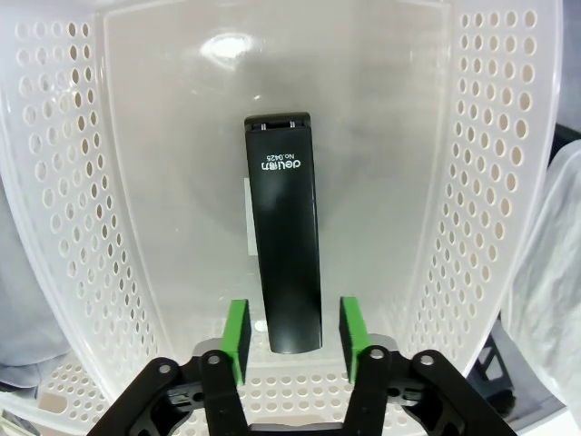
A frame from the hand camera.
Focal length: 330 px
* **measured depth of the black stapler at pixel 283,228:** 14.1 centimeters.
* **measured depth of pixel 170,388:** 8.7 centimeters.
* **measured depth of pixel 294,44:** 14.6 centimeters.
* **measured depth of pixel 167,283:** 20.5 centimeters.
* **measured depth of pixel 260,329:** 22.7 centimeters.
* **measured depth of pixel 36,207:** 10.8 centimeters.
